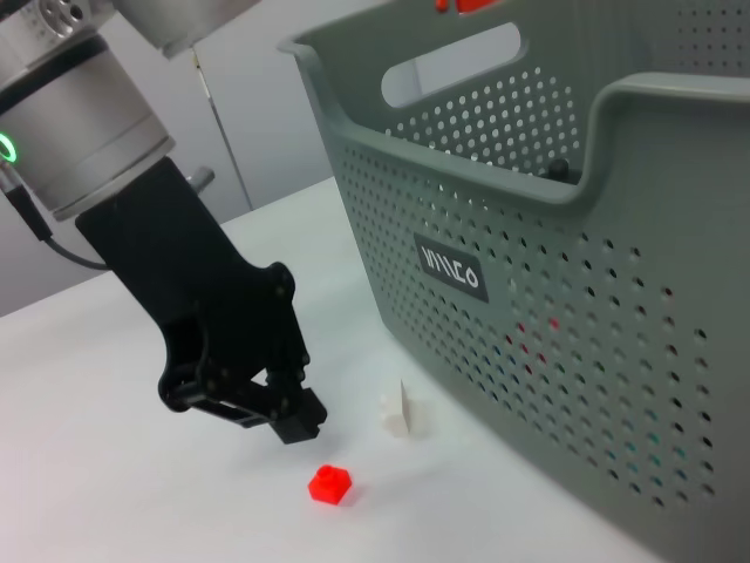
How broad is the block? 0.7 in
